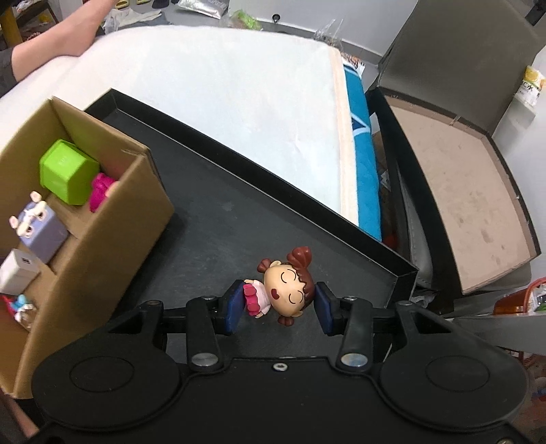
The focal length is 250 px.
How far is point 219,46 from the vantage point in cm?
34.0

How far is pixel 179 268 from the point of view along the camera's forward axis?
218 millimetres

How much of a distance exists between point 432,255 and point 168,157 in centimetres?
34.7

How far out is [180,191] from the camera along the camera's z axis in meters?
0.24

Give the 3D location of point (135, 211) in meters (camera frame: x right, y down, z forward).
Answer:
(-0.097, -0.010, 0.152)

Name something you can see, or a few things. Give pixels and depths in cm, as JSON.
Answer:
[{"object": "small doll figurine", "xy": [284, 290], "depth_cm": 12.9}, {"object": "black tray", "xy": [212, 218], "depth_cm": 24.2}]

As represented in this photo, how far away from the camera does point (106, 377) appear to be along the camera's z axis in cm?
4.2

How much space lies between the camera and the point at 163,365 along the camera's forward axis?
51mm

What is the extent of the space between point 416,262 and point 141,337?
1.061 feet

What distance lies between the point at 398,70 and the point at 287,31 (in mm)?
994

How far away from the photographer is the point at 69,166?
0.17 m

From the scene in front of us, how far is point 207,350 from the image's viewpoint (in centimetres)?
6.1

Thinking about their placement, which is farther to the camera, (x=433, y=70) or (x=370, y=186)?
(x=433, y=70)

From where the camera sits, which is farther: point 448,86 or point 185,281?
point 448,86

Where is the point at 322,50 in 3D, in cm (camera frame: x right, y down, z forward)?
(7.7, -32.0, 38.0)

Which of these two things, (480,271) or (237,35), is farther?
(237,35)

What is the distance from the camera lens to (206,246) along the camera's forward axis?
231 millimetres

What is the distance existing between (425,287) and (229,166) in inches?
11.48
